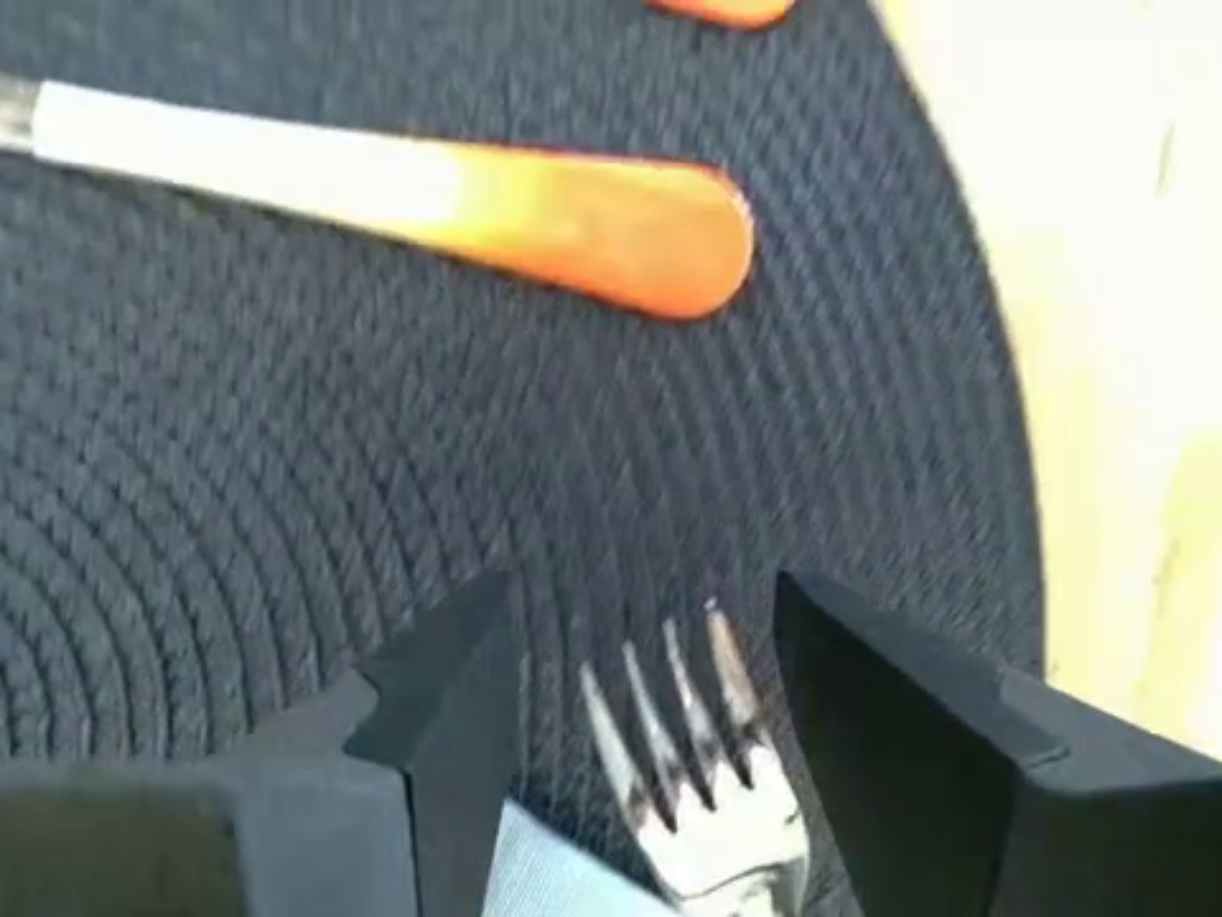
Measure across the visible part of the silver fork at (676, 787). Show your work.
True span ≈ 2.7 cm
Edge pixels: (622, 808), (774, 750)
Span in pixels = √((774 − 622)² + (808 − 750)²) = 163 px
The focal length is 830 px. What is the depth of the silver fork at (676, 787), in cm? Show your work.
Depth = focal length × true span ÷ span in pixels = 830 × 2.7 ÷ 163 = 13.7 cm
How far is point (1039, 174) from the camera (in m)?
0.152
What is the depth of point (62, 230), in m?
0.119
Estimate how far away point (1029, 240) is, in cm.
15.1
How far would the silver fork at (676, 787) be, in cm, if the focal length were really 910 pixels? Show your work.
Depth = focal length × true span ÷ span in pixels = 910 × 2.7 ÷ 163 = 15.1 cm
